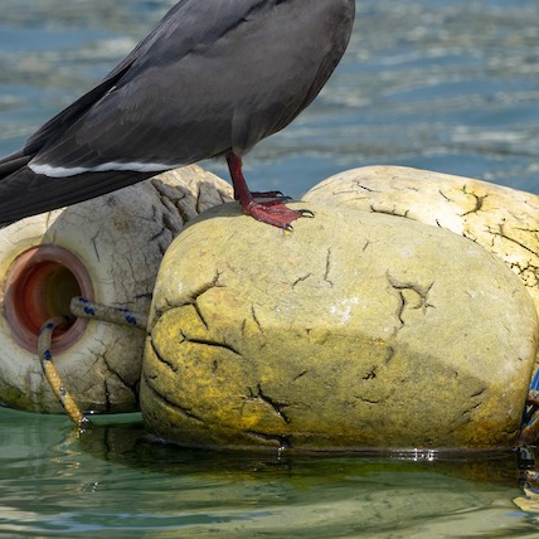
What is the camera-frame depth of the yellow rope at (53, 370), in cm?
1364.1
